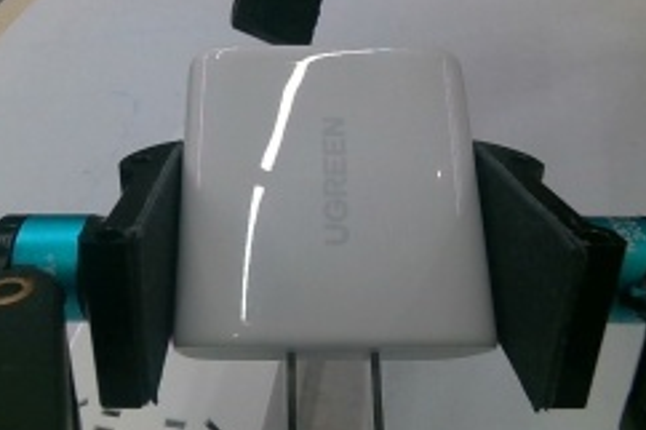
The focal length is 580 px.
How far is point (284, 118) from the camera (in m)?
0.092
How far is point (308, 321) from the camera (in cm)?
7.9
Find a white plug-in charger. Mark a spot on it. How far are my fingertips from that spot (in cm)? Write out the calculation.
Where the fingertips would meet: pixel (322, 220), depth ≈ 11.4 cm
White plug-in charger: pixel (332, 268), depth ≈ 8.0 cm
Forward = object depth − fingertip depth = 8.0 − 11.4 = -3.4 cm
Right of the fingertips ≈ -0.1 cm
Down from the fingertips ≈ 0.5 cm
Distance = √(forward² + right² + down²) = √((-3.4)² + (-0.1)² + 0.5²) = 3.4 cm
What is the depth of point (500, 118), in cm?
28.5
